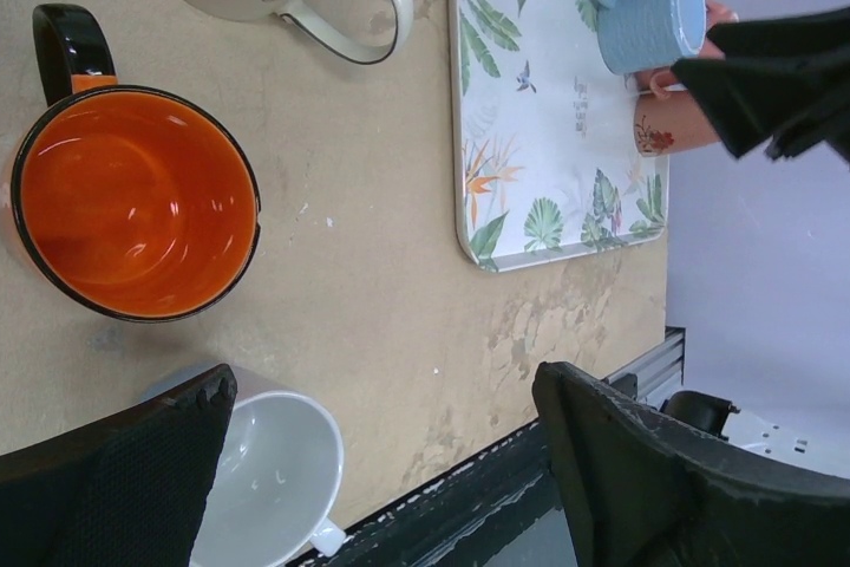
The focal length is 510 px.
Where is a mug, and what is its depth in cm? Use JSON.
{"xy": [128, 194], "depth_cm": 25.5}
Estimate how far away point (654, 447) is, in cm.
8.7
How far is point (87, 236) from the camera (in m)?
0.244
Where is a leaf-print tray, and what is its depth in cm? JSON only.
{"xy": [562, 194], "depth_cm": 54.4}
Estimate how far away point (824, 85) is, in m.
0.301
